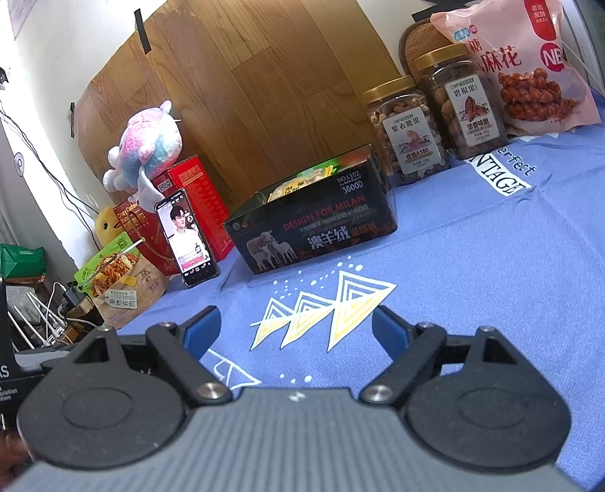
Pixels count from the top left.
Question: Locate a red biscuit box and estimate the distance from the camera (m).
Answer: (196, 196), 0.500 m

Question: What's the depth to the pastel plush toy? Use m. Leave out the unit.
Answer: 0.424

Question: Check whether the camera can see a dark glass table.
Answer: No

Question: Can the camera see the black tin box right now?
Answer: Yes

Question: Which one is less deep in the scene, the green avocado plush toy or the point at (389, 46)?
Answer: Green avocado plush toy not found

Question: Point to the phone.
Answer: (187, 236)

